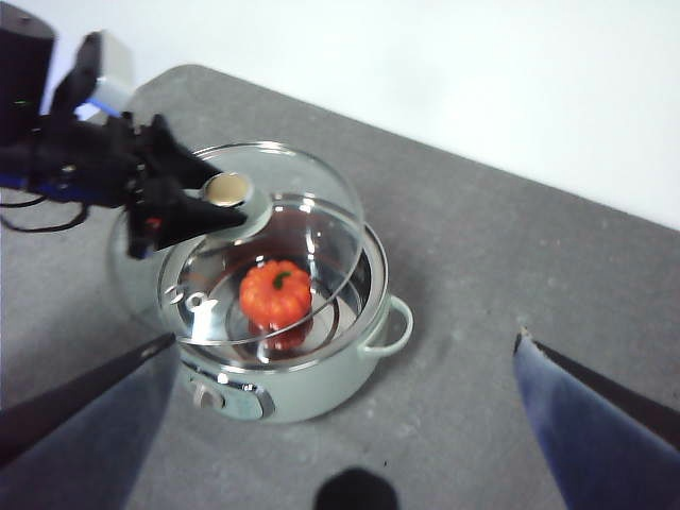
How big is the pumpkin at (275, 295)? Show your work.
True size: about 7.9 cm
Edge pixels: (239, 295), (311, 295)
Size in the image = 311 - 239 = 72 px
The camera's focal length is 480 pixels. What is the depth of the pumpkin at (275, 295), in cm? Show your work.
Depth = focal length * true size / size in the image = 480 * 7.9 / 72 = 52.7 cm
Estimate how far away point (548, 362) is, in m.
0.11
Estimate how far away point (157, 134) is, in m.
0.40
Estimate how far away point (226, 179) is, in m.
0.45
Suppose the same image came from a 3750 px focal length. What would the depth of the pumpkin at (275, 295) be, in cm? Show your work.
Depth = focal length * true size / size in the image = 3750 * 7.9 / 72 = 411.5 cm
